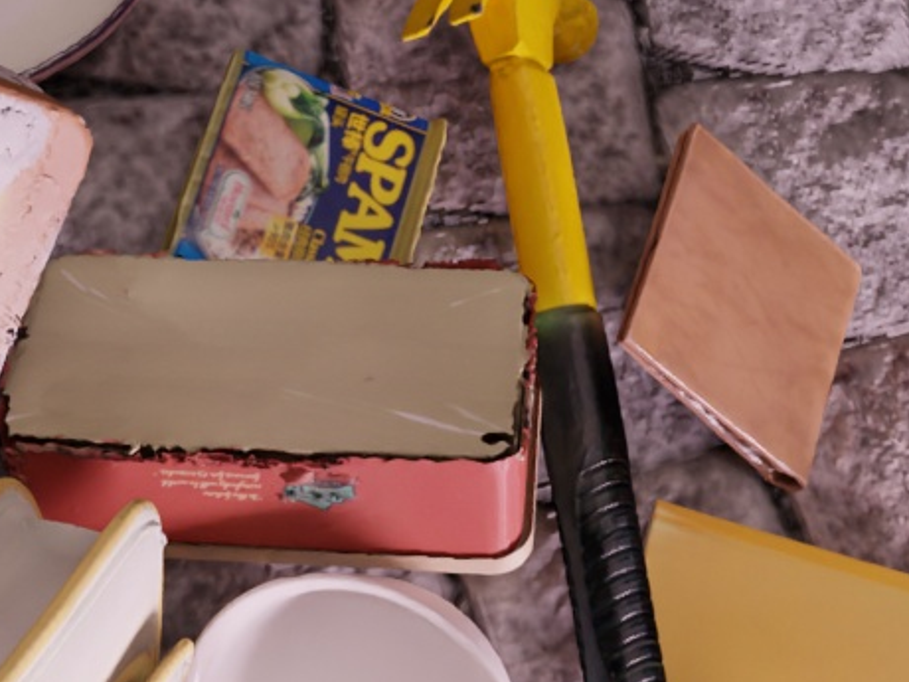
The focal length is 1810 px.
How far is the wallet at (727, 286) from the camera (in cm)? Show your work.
Edge pixels: (693, 125), (794, 490)
Physical span: about 14.6 cm
Apparent span = sqrt((794 - 693)^2 + (490 - 125)^2) = 379 px
Depth = focal length * physical span / apparent span = 1810 * 14.6 / 379 = 69.7 cm
